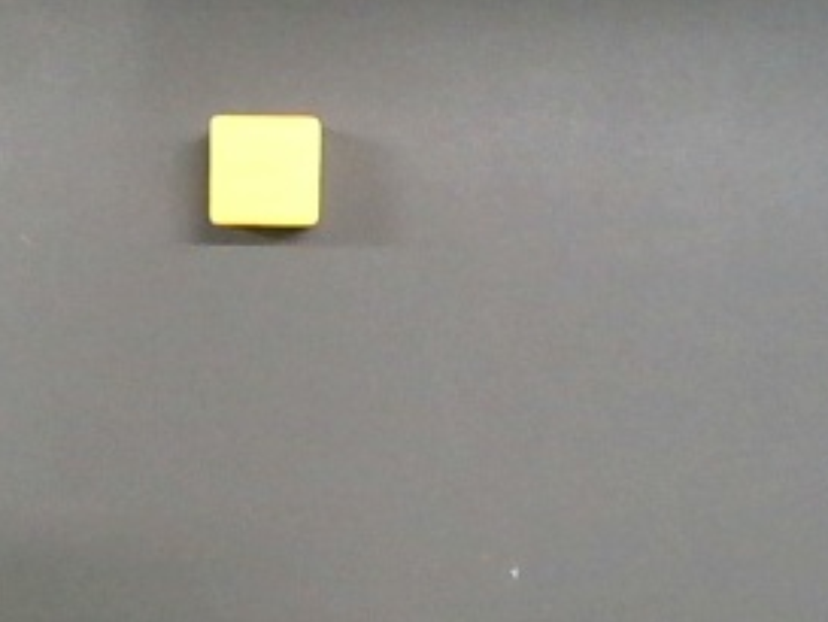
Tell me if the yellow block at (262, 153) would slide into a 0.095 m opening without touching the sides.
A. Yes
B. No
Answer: A
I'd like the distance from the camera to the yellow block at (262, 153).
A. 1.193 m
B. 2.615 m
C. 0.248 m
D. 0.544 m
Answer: D
